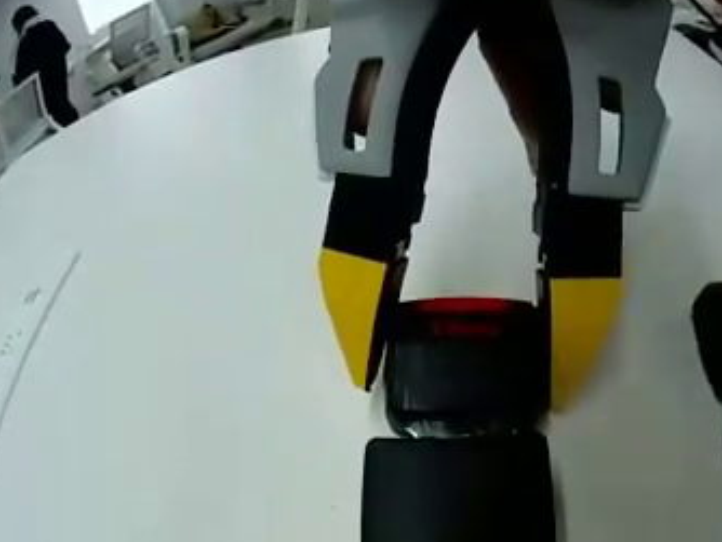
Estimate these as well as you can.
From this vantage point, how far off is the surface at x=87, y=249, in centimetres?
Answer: Roughly 30 cm.
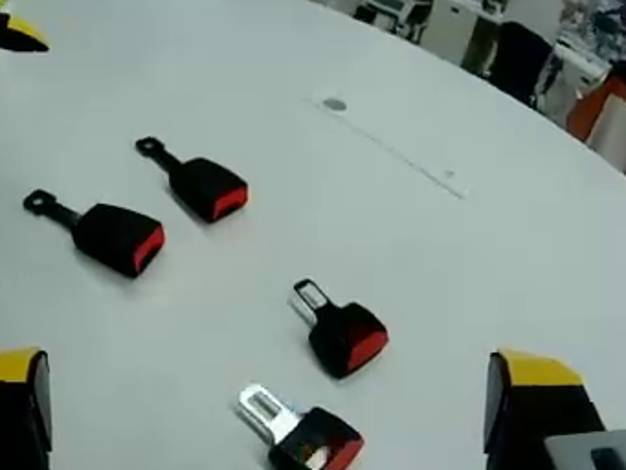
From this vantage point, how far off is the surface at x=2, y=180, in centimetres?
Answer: Roughly 30 cm.
